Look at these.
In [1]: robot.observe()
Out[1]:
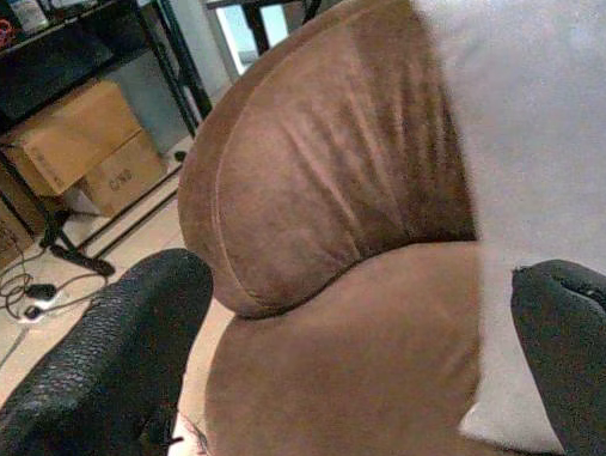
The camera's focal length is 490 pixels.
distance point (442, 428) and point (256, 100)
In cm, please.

47.6

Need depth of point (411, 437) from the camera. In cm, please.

49.2

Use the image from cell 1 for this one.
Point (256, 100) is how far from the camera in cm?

68.4

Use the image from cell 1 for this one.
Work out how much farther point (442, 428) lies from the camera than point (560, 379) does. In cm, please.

40.6

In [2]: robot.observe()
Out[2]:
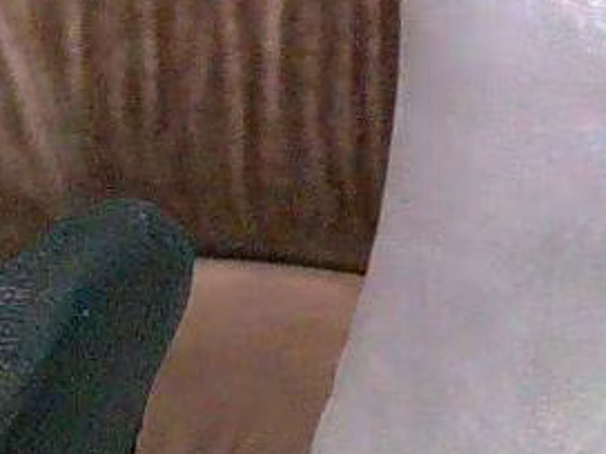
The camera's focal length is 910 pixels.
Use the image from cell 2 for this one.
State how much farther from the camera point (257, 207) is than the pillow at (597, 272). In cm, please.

29.5

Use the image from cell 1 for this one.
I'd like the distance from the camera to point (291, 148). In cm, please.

68.2

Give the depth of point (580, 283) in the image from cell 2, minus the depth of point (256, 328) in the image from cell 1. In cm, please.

-24.7

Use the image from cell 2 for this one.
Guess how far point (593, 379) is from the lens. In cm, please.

48.1

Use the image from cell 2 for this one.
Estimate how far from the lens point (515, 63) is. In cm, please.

47.6

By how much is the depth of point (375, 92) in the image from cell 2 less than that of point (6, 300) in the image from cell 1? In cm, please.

100.9

